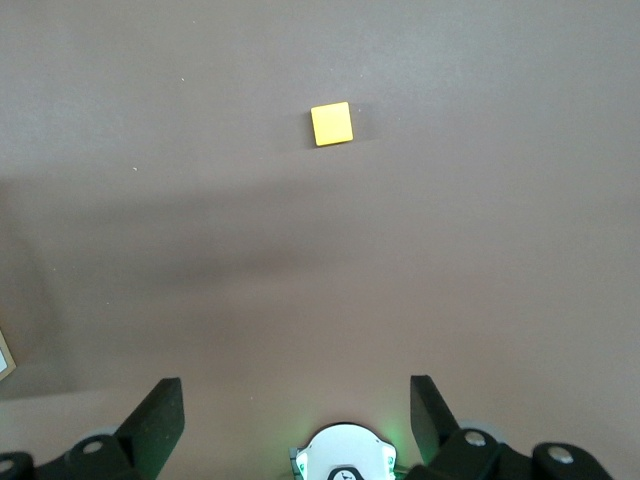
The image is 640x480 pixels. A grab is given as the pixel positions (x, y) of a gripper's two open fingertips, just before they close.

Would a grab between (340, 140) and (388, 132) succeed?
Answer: No

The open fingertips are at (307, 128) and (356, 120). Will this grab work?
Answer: Yes

